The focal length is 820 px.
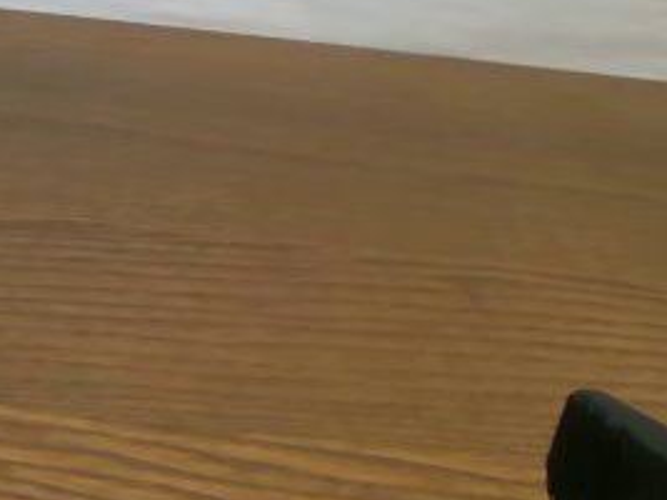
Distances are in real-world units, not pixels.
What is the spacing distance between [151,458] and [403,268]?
17.6cm

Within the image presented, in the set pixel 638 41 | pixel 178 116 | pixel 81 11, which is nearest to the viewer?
pixel 178 116

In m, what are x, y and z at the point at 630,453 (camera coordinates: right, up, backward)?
(0.029, -0.020, -0.094)

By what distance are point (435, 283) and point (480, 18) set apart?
11.57 inches

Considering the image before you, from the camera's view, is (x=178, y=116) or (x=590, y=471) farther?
(x=178, y=116)

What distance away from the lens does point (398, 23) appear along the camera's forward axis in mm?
635

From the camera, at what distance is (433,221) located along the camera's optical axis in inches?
18.50

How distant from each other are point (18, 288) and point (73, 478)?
0.343 ft

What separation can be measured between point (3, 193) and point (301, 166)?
0.174 metres

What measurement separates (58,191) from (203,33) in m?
0.238

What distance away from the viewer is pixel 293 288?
0.396 m

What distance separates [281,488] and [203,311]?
9.4 centimetres

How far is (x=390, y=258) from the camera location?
43.3 centimetres

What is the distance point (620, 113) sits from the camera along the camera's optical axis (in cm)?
63.1

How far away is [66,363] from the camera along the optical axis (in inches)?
12.74

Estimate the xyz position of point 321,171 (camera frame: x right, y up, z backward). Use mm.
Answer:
(-9, 46, -486)

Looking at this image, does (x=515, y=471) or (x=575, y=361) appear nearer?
(x=515, y=471)

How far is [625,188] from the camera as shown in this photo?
1.781 ft

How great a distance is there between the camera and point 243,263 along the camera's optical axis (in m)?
0.402

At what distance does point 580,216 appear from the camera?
0.505 meters

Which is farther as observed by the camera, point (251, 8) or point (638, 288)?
point (251, 8)

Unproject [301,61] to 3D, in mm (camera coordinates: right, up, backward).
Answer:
(-24, 138, -601)

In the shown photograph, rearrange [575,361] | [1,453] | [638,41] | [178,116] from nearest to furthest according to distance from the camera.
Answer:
1. [1,453]
2. [575,361]
3. [178,116]
4. [638,41]
